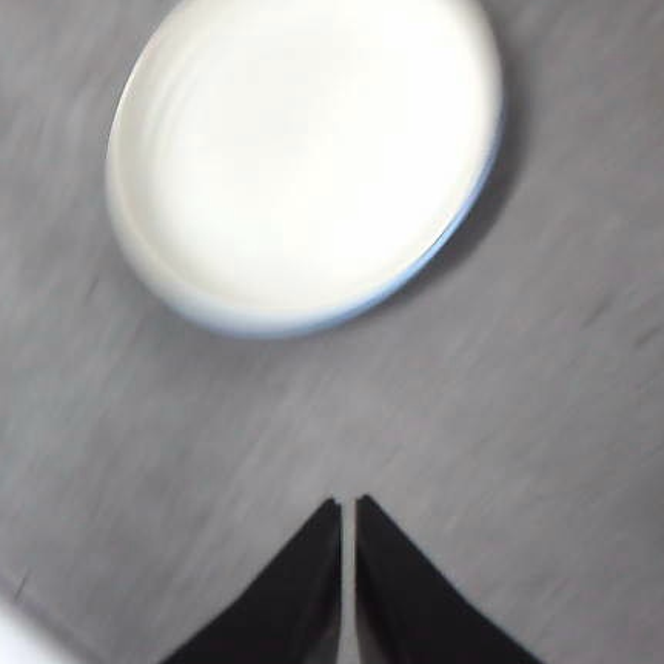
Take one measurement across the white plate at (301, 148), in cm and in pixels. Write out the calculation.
Actual size ≈ 20.9 cm
Opposite edges: (107, 161), (493, 161)
Apparent size = 493 − 107 = 386 px
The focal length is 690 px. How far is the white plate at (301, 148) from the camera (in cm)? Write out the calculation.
Distance from the camera = focal length × actual size / apparent size = 690 × 20.9 / 386 = 37.4 cm
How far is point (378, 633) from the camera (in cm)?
9.5
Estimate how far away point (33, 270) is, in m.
0.42
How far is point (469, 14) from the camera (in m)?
0.36
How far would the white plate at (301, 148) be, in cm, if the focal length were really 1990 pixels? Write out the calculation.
Distance from the camera = focal length × actual size / apparent size = 1990 × 20.9 / 386 = 107.7 cm
